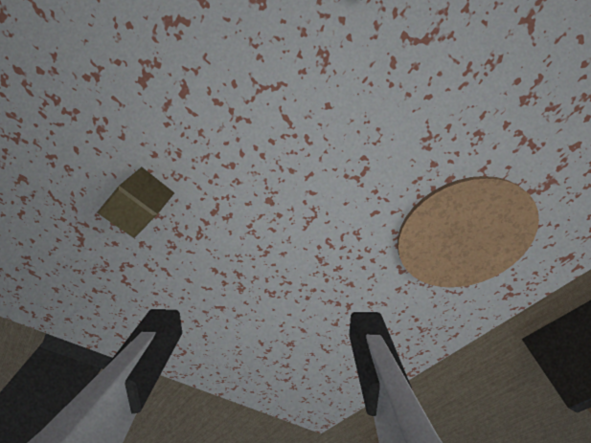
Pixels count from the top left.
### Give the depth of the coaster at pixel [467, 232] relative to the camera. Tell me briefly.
The depth is 8.2 inches.

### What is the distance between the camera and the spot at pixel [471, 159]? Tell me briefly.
I'd say 7.3 inches.

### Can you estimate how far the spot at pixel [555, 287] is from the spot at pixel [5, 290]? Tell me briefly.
I'd say 17.8 inches.

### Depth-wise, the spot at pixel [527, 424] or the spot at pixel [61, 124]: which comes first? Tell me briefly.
The spot at pixel [61, 124], I think.

